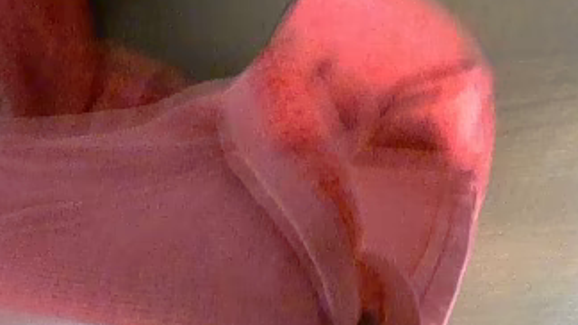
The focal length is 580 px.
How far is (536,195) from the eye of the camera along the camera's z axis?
0.318 meters

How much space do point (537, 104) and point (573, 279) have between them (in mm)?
99

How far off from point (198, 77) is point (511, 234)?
229 millimetres

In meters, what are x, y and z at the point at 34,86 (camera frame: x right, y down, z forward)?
(-0.178, -0.054, 0.419)

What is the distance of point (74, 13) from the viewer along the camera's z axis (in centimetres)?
42.8

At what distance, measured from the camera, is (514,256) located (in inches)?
12.71

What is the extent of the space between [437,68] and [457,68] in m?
0.011

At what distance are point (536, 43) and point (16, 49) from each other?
0.348 metres

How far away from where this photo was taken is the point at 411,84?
0.328 m

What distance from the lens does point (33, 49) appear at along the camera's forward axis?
421 mm

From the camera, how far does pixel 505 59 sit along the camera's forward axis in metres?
0.322

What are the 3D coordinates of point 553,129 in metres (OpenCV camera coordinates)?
(0.149, -0.018, 0.313)

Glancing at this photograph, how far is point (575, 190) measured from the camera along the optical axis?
30.9cm

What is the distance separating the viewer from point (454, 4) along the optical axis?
334 mm

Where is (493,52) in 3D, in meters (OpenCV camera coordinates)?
(0.119, -0.064, 0.325)

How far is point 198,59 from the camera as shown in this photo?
0.405 m
